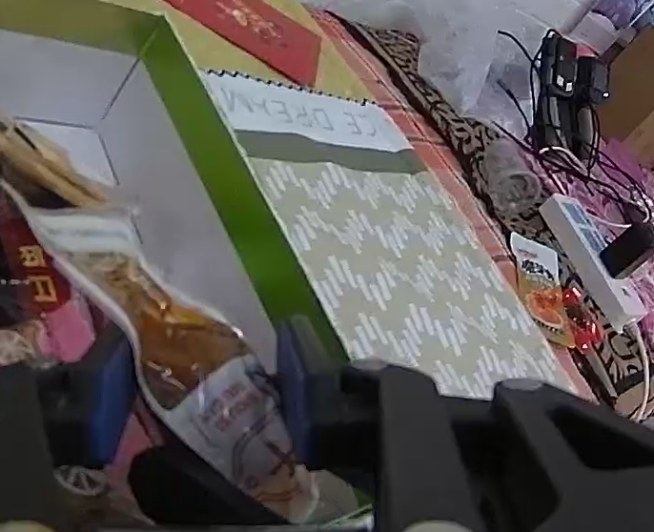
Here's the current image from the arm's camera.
[request] Need depth of the spot at (x=235, y=317) from the camera. I need it in metres. Roughly is fine.
[reply] 0.25 m
[request] Out of the spot at (x=639, y=129) and the spot at (x=501, y=70), which one is the farther away?
[reply] The spot at (x=639, y=129)
[request] Along the viewing direction, how far away is the spot at (x=528, y=265) in metres? Roughly is fine.
[reply] 0.71 m
